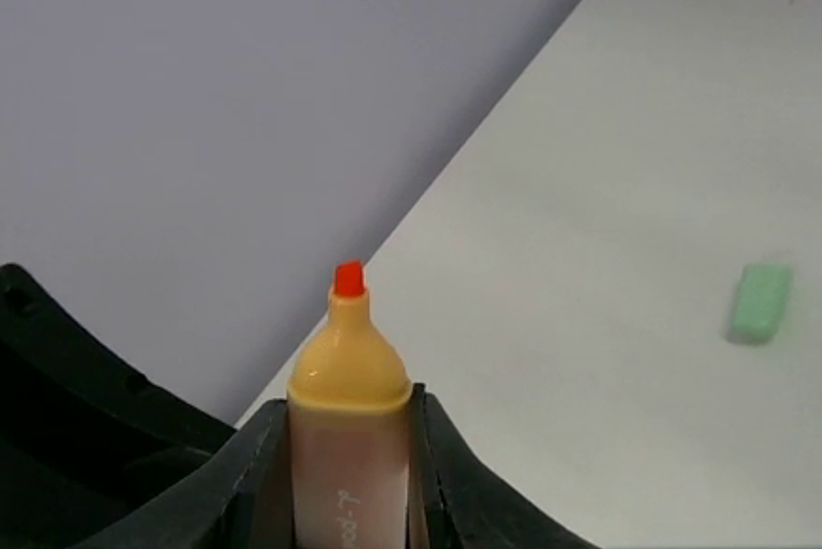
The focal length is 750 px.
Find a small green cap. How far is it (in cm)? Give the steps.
Position in the image: (758, 302)
Edge pixels: (748, 345), (769, 262)
Size in the image = √((769 − 748)² + (345 − 262)²) = 86 px
Actual size ≈ 4.7 cm
Distance from the camera = focal length × actual size ÷ size in the image = 750 × 4.7 ÷ 86 = 41.0 cm
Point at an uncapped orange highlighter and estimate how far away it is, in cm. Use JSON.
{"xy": [349, 370], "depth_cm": 13.4}
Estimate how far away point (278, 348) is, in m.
0.653
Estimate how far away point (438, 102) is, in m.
0.621
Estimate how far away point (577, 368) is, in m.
0.456
